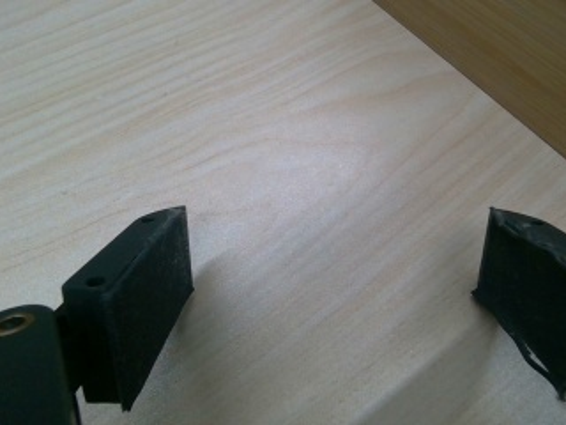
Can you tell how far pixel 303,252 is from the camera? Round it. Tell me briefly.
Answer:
Depth: 11 cm.
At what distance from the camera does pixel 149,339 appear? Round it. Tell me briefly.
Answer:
7 cm, roughly.
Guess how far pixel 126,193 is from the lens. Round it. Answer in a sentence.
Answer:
Its depth is about 12 cm.
